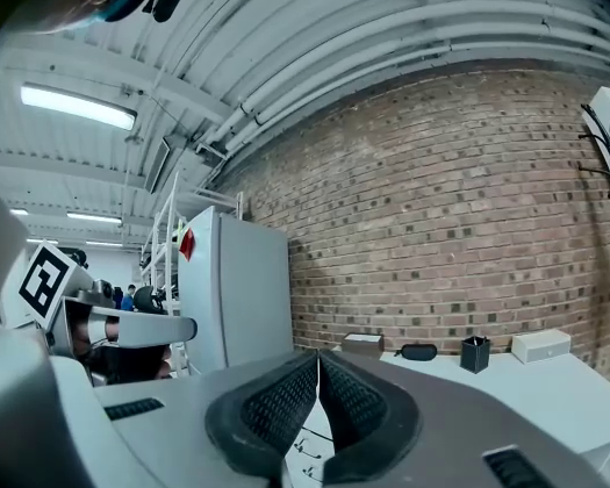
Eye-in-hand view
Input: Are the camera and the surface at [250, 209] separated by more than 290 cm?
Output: Nope.
